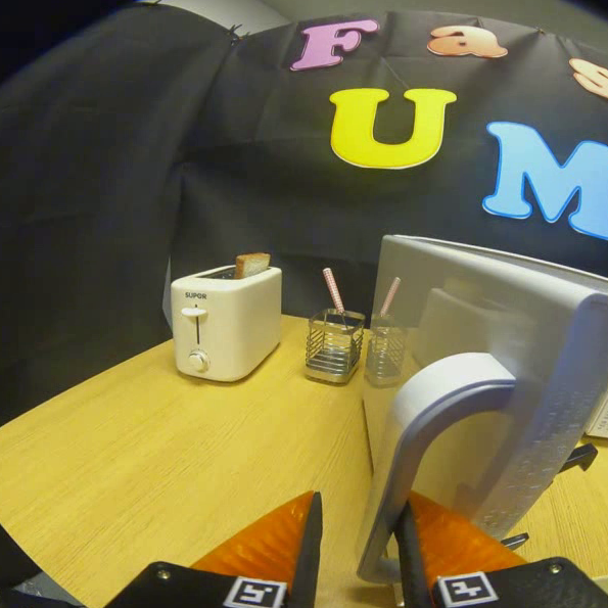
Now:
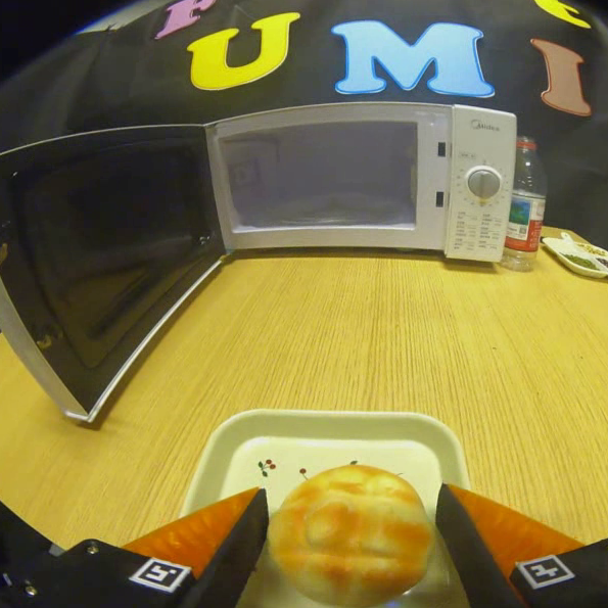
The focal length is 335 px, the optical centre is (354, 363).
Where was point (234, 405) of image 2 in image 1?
hidden
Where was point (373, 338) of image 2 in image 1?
[559, 529]
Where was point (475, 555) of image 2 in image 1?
on the gripper
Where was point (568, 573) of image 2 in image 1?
on the gripper
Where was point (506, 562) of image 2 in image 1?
on the gripper
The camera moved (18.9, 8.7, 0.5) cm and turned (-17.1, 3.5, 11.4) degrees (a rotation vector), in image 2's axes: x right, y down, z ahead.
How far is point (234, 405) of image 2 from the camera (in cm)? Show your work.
Same point in image 1: hidden, so can't triangulate
Estimated depth ≈ 22.5 cm
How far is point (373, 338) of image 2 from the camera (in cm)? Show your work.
Same point in image 1: (559, 529)
Lens distortion: too large to triangulate
Estimated depth ≈ 28.4 cm
